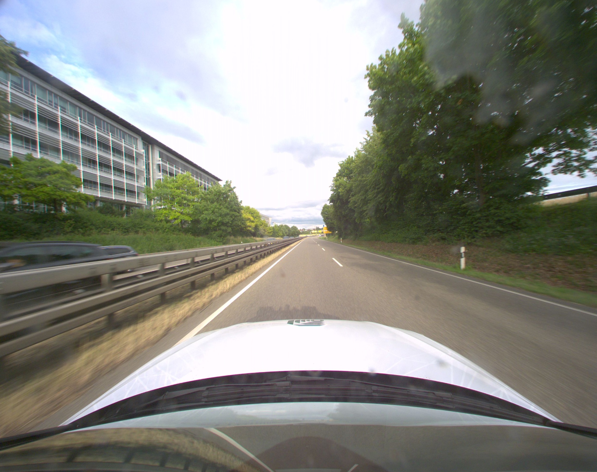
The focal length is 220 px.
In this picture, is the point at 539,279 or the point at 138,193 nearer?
the point at 539,279

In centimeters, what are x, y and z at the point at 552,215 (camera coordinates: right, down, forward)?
(1245, -93, 1112)

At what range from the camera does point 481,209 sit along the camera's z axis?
13003 millimetres

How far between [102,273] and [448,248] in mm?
17967

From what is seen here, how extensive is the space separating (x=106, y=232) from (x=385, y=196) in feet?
105

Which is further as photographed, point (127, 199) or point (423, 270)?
point (127, 199)

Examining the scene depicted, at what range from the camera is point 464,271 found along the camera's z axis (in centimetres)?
850

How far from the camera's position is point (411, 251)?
1951 cm

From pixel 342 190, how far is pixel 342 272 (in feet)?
100

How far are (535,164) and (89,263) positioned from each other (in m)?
17.9

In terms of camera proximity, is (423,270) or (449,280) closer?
(449,280)

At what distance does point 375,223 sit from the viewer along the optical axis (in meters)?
38.0

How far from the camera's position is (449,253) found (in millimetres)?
14715

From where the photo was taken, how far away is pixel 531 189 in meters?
11.6

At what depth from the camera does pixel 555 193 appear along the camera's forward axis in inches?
507

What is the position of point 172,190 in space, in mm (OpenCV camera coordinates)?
(-22210, -7472, 38193)

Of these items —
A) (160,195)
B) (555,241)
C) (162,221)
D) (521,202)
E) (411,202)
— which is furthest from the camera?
(160,195)

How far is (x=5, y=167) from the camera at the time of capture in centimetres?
1084

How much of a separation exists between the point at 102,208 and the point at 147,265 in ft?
121

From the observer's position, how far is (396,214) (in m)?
25.2

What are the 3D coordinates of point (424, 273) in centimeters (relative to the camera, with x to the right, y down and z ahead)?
(466, 148, 856)

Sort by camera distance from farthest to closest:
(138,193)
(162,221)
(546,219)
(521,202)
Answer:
(138,193) > (162,221) > (521,202) > (546,219)

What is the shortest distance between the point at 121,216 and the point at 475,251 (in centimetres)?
4290
